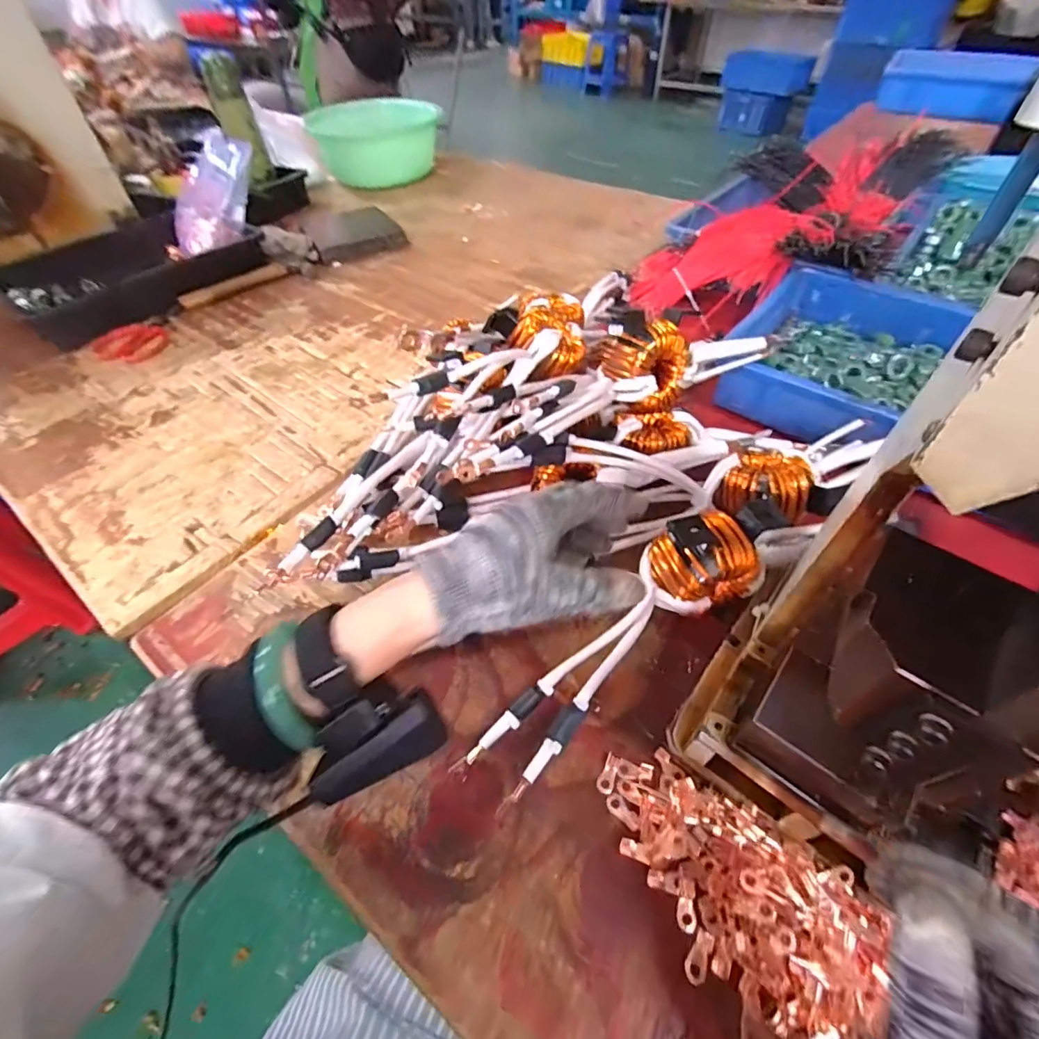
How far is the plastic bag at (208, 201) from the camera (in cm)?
82.5
